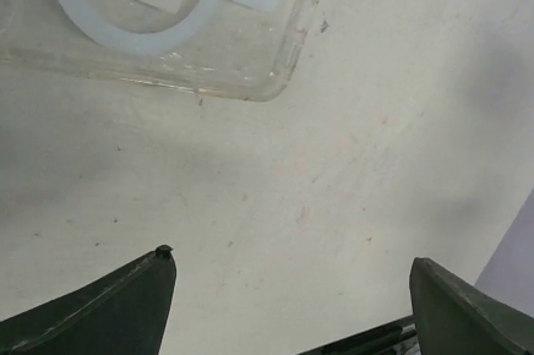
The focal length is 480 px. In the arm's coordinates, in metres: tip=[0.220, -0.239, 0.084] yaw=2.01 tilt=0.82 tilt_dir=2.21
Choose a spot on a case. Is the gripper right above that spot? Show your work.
Case: at (195, 1)
Going straight down, the gripper lands at: (158, 165)
Gap right in the picture ≈ 0.027 m
Gap up in the picture ≈ 0.056 m
Picture right, in the arm's axes = (cos(yaw), sin(yaw)) = (cos(2.01), sin(2.01)) = (-0.425, 0.905)
Picture up, in the arm's axes = (-sin(yaw), cos(yaw)) = (-0.905, -0.425)
Move = gap right × picture right + gap up × picture up = 0.027 × (-0.425, 0.905) + 0.056 × (-0.905, -0.425) = (-0.062, 0.001) m
New position = tip + move = (0.220, -0.239) + (-0.062, 0.001) = (0.158, -0.238) m
Distance to move = √((-0.062)² + 0.001²) = 0.062 m
Lined up (within 0.02 m)? 0.062 ≥ 0.02, so no
